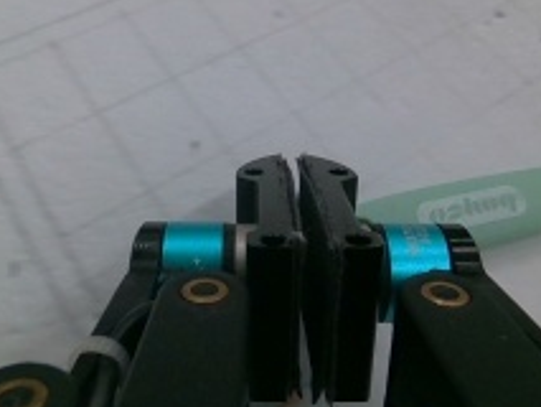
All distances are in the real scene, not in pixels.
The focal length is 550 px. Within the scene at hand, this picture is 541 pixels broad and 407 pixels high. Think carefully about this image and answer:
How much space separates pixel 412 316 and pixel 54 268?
70 mm

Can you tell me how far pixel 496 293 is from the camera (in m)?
0.076

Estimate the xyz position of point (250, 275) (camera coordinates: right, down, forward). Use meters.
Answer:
(-0.003, 0.010, 0.076)

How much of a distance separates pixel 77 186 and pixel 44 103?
24 millimetres

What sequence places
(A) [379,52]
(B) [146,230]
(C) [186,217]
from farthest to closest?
(A) [379,52]
(C) [186,217]
(B) [146,230]

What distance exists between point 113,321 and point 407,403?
3.9 cm

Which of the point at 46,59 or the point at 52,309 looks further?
the point at 46,59

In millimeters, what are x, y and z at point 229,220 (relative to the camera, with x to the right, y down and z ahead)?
(-9, 3, 115)

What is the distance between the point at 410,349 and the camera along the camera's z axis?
0.225 ft

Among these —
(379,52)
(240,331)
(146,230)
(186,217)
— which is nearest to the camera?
(240,331)

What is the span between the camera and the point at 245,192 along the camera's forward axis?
0.092 metres

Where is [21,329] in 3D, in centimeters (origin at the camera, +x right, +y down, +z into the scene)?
(-4.6, 2.3, 10.0)

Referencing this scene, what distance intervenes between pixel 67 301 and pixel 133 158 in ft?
0.110

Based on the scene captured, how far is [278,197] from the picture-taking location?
0.087 metres

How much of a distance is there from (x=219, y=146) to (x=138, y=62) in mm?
31

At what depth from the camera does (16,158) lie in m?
0.115

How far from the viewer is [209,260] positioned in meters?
0.080

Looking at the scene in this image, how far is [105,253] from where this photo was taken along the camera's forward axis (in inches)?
4.27

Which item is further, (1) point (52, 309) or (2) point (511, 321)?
(1) point (52, 309)

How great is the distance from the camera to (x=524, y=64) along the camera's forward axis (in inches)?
5.85

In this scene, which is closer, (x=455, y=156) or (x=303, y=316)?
(x=303, y=316)

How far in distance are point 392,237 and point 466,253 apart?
0.010 m

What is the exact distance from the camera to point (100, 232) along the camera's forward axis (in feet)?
0.362
